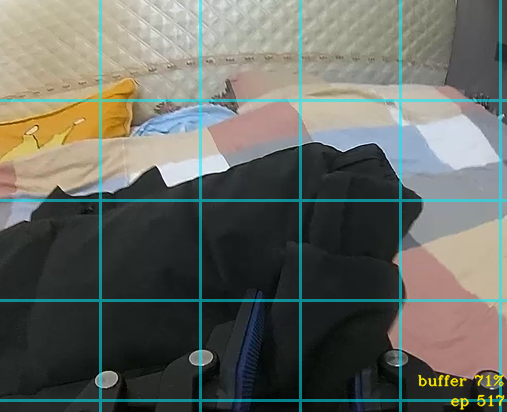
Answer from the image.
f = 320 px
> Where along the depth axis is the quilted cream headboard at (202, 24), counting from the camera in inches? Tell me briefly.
Looks like 30.5 inches.
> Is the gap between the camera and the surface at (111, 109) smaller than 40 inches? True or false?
true
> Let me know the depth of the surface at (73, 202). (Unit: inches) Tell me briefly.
Somewhere near 15.8 inches.
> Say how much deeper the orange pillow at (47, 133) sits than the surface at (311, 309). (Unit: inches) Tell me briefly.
It's 20.4 inches farther away.
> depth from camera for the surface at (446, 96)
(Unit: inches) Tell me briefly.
Estimated at 28.2 inches.
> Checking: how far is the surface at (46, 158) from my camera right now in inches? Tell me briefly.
21.2 inches from the camera.
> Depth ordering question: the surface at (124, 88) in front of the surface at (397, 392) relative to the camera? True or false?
false
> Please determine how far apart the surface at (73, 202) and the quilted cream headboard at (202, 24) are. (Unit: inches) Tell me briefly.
About 24.8 inches.
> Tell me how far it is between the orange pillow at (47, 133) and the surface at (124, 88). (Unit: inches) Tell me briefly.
The distance is about 9.6 inches.
